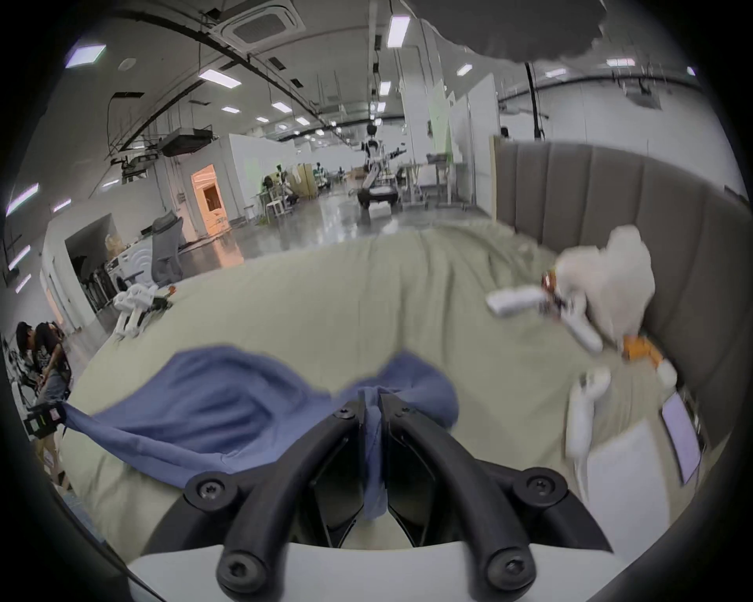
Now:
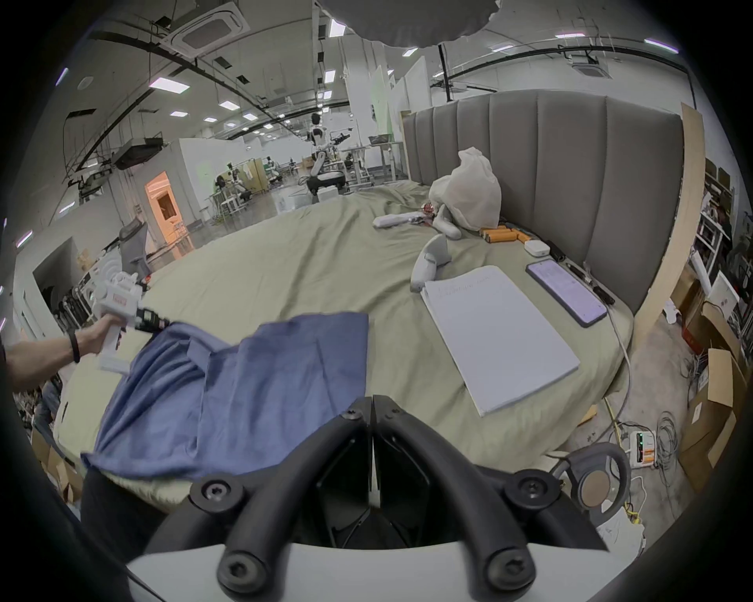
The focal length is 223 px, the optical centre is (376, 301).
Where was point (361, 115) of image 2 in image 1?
[415, 131]
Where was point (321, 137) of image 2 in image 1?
[376, 150]
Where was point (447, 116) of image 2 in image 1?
[574, 162]
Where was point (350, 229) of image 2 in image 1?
[452, 303]
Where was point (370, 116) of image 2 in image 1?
[426, 133]
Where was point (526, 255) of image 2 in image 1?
[659, 388]
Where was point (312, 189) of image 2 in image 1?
[363, 201]
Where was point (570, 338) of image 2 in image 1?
out of view
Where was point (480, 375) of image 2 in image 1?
out of view
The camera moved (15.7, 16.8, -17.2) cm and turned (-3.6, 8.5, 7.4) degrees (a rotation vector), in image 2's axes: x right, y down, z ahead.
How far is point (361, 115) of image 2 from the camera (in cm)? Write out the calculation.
Same point in image 1: (415, 131)
Lens distortion: too large to triangulate
Depth by eye ≈ 416.2 cm
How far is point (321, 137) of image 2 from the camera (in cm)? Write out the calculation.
Same point in image 1: (376, 150)
Lens distortion: too large to triangulate
Depth by eye ≈ 310.2 cm
